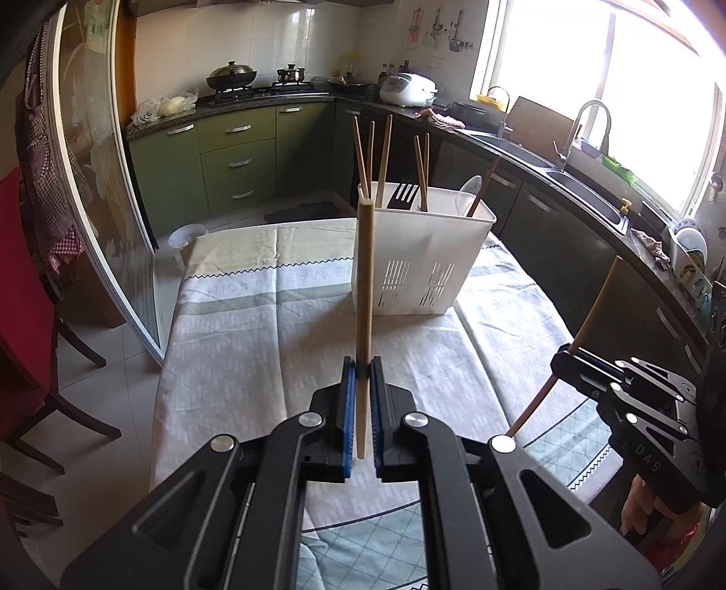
With the spot at (545, 356) set to zero depth, the spot at (282, 108) sits at 97 cm.
When the spot at (172, 135) and the spot at (314, 123) are compared by distance to the camera, the closer is the spot at (172, 135).
The nearer to the camera, of the spot at (255, 365) and the spot at (533, 126), is the spot at (255, 365).
The depth of the spot at (206, 212) is 152 cm.
The estimated distance from the spot at (533, 126) to the spot at (545, 356) is 134 cm.
